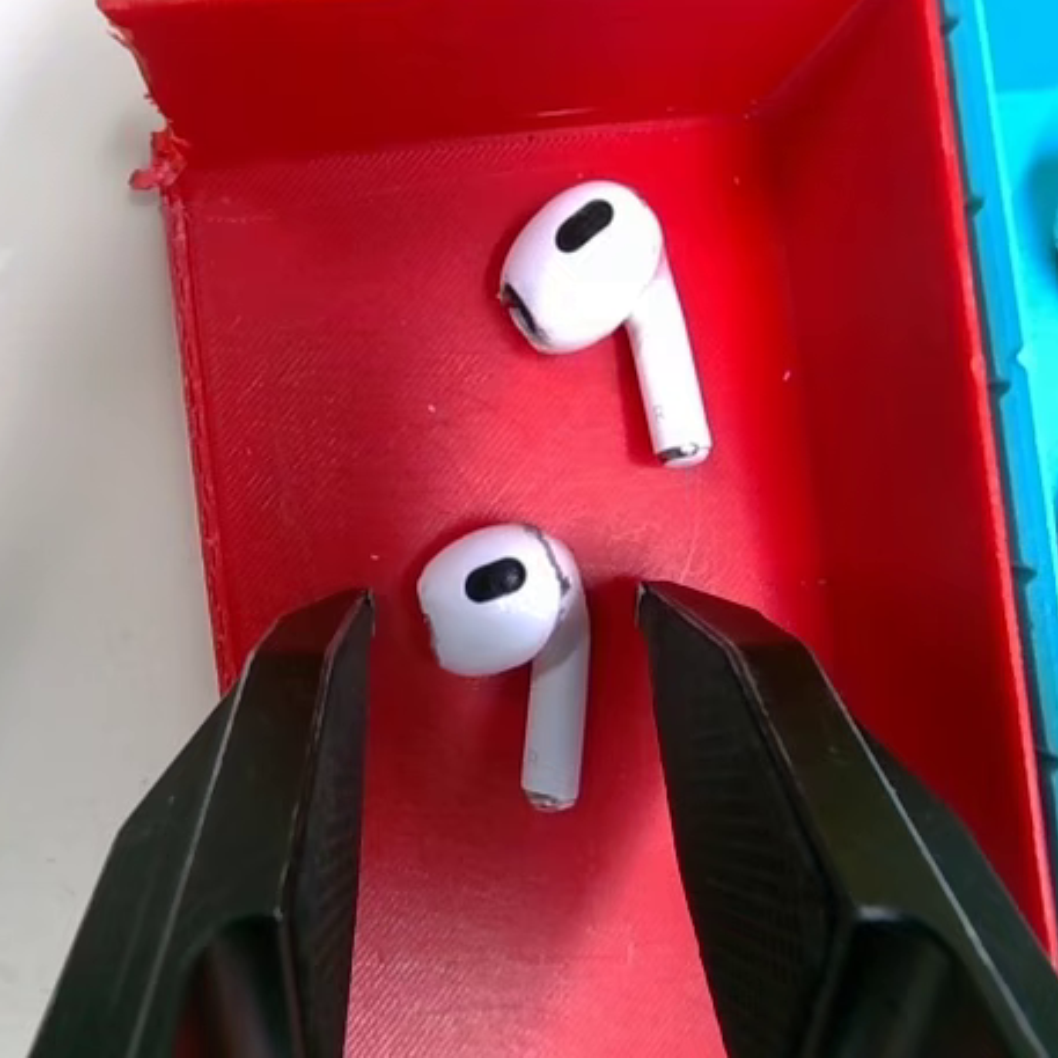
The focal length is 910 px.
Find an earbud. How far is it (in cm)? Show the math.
Pixel: (501, 593)
Edges: (483, 531), (562, 809)
Apparent span = √((562 - 483)² + (809 - 531)²) = 289 px
Physical span ≈ 3.4 cm
Depth = focal length · physical span / apparent span = 910 · 3.4 / 289 = 10.7 cm
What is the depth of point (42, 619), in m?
0.11
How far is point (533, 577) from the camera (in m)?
0.10
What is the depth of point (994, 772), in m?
0.09
